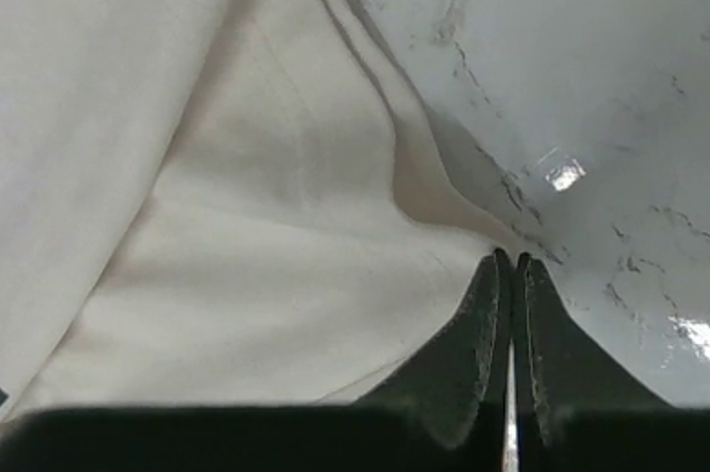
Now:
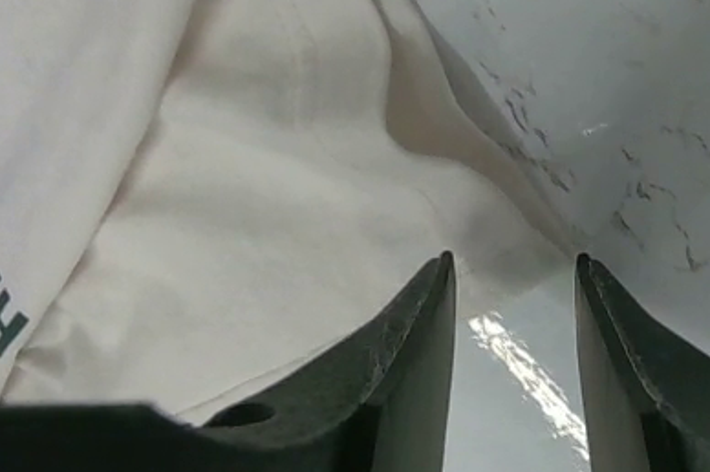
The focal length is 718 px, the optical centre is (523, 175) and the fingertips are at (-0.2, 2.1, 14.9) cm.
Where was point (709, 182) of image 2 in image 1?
[695, 256]
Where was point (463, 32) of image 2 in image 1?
[461, 117]
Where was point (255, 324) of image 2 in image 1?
[252, 389]
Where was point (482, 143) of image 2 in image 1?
[481, 220]
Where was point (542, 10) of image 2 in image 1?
[535, 99]
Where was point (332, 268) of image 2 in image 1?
[332, 334]
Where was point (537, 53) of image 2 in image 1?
[530, 138]
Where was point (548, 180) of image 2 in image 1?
[541, 254]
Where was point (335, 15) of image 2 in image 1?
[338, 99]
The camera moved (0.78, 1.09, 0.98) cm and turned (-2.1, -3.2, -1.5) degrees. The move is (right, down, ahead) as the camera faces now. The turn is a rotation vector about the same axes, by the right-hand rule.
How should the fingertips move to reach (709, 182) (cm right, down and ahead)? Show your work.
Same point in image 1: (695, 256)
Lens distortion: small
Without the rotation = (695, 256) rotated by (2.1, 3.2, 1.5) degrees = (735, 236)
Shift in y = 236 - 182 = 54 px
Pixels from centre = 236 - 175 = 61 px
Depth = (focal length * move down - pixels from centre * move ahead) / shift = (718 * 1.09 - 61 * 0.98) / 54 = (782.62 - 59.78) / 54 = 722.84 / 54 = 13.4 cm
Right of the camera = (x - centre x) * depth / focal length = (709 - 523) * 13.4 / 718 = 3.5 cm
Down from the camera = (y - centre y) * depth / focal length = (182 - 175) * 13.4 / 718 = 0.1 cm
From the fingertips = (right, down, depth) - fingertips = (3.5, 0.1, 13.4) - (-0.2, 2.1, 14.9) = (3.7, -2.0, -1.5) cm
Would the fingertips close on that exact spot? no
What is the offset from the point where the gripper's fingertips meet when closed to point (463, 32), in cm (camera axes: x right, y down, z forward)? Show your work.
Same point in image 1: (461, 117)
Lens distortion: small
Without the rotation = (461, 117) rotated by (2.1, 3.2, 1.5) degrees = (503, 90)
Shift in y = 90 - 32 = 58 px
Pixels from centre = 90 - 175 = -85 px
Depth = (focal length * move down - pixels from centre * move ahead) / shift = (718 * 1.09 - (-85) * 0.98) / 58 = (782.62 - (-83.3)) / 58 = 865.92 / 58 = 14.9 cm
Right of the camera = (x - centre x) * depth / focal length = (463 - 523) * 14.9 / 718 = -1.2 cm
Down from the camera = (y - centre y) * depth / focal length = (32 - 175) * 14.9 / 718 = -3.0 cm
From the fingertips = (right, down, depth) - fingertips = (-1.2, -3.0, 14.9) - (-0.2, 2.1, 14.9) = (-1.0, -5.1, 0.0) cm
Would the fingertips close on that exact spot? no
